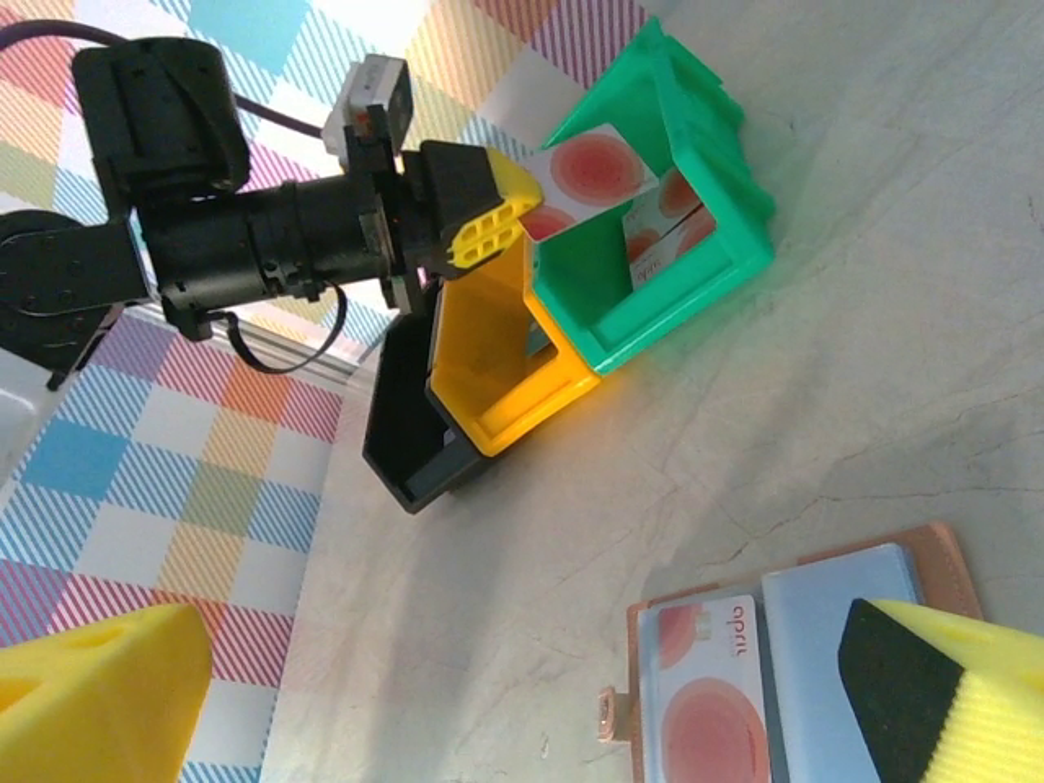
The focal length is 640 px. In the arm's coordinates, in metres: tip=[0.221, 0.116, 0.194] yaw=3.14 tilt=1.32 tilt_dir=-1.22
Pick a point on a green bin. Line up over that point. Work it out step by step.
Green bin: pixel (664, 101)
Where the gripper would land: right of the image
Offset right in the image ≈ -0.008 m
Offset up in the image ≈ 0.300 m
Image right, in the arm's axes = (cos(yaw), sin(yaw)) = (cos(3.14), sin(3.14)) = (-1.000, 0.002)
Image up, in the arm's axes = (-sin(yaw), cos(yaw)) = (-0.002, -1.000)
Move = offset right × image right + offset up × image up = -0.008 × (-1.000, 0.002) + 0.300 × (-0.002, -1.000) = (0.007, -0.300) m
Goal = tip + move = (0.221, 0.116) + (0.007, -0.300) = (0.228, -0.184) m
Distance to move = √(0.007² + (-0.300)²) = 0.300 m
Lined up already (within 0.02 m)? 0.300 ≥ 0.02, so no
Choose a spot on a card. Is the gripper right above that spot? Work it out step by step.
Card: pixel (592, 172)
Where the gripper would land: right of the image
Offset right in the image ≈ -0.062 m
Offset up in the image ≈ 0.299 m
Image right, in the arm's axes = (cos(yaw), sin(yaw)) = (cos(3.14), sin(3.14)) = (-1.000, 0.002)
Image up, in the arm's axes = (-sin(yaw), cos(yaw)) = (-0.002, -1.000)
Move = offset right × image right + offset up × image up = -0.062 × (-1.000, 0.002) + 0.299 × (-0.002, -1.000) = (0.061, -0.299) m
Goal = tip + move = (0.221, 0.116) + (0.061, -0.299) = (0.282, -0.183) m
Distance to move = √(0.061² + (-0.299)²) = 0.305 m
Lined up (within 0.02 m)? 0.305 ≥ 0.02, so no
